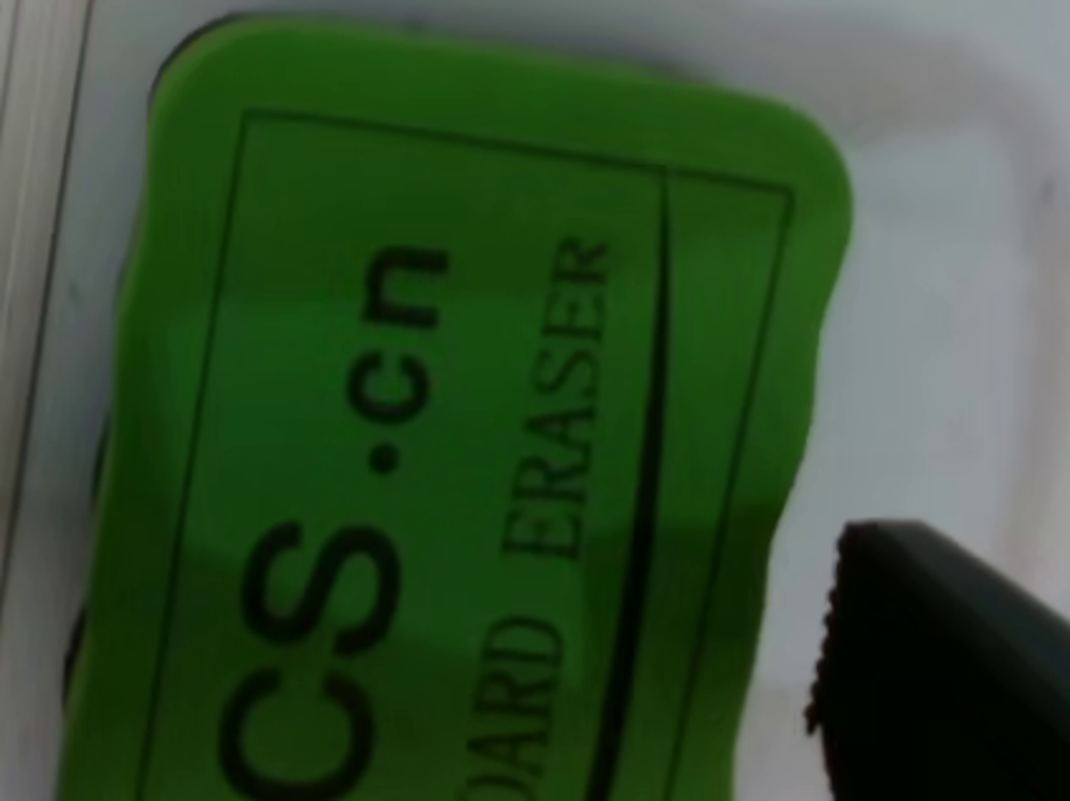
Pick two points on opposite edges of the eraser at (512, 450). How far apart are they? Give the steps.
True size ≈ 5.4 cm
Edges: (115, 399), (789, 487)
Apparent size = √((789 − 115)² + (487 − 399)²) = 680 px
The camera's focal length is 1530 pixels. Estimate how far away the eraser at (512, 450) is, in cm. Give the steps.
Depth = focal length × true size ÷ apparent size = 1530 × 5.4 ÷ 680 = 12.2 cm
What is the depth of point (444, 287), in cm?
11.8
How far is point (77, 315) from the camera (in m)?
0.144
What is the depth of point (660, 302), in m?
0.120
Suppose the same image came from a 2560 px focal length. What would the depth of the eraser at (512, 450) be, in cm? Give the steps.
Depth = focal length × true size ÷ apparent size = 2560 × 5.4 ÷ 680 = 20.3 cm
